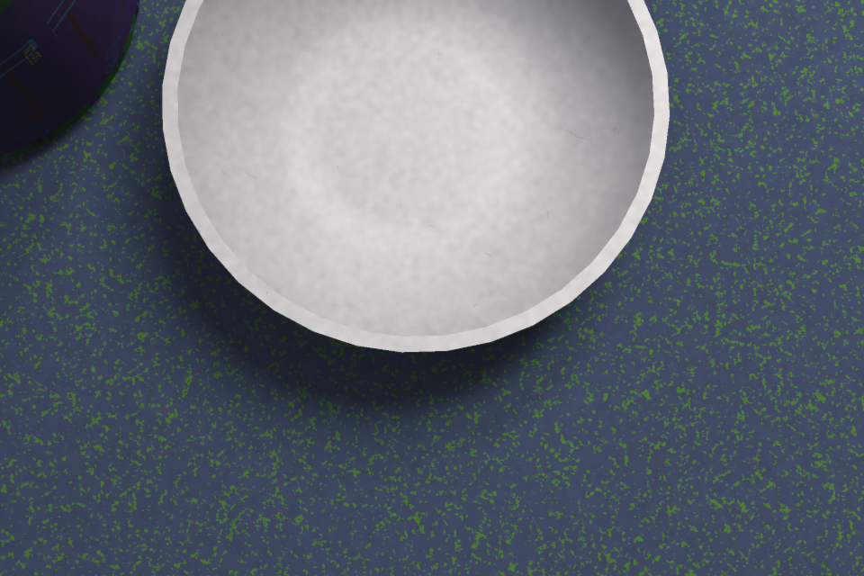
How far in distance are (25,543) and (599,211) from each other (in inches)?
5.34

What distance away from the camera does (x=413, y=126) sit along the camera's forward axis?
12.47 inches

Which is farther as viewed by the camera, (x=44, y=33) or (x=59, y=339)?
(x=59, y=339)

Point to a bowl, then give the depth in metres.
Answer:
(416, 156), 0.316 metres

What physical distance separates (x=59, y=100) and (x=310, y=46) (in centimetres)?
5.4

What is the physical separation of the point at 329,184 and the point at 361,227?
1.1cm

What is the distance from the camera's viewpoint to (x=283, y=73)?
31.5 centimetres

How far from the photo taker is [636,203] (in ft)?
0.949

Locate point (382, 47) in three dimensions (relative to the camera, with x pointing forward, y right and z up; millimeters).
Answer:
(319, -11, 52)

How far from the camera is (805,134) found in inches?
12.69

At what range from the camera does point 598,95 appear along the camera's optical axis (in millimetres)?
308

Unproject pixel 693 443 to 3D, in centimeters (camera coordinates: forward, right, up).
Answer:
(31.1, 5.5, -3.2)

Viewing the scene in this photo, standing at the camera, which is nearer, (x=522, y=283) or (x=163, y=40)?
(x=522, y=283)

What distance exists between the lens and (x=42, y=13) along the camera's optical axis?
26.4cm

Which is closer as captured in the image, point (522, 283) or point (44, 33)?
point (44, 33)

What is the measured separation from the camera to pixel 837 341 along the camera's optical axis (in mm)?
315

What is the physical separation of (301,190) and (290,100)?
0.020 m

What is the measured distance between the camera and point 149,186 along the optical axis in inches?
12.51
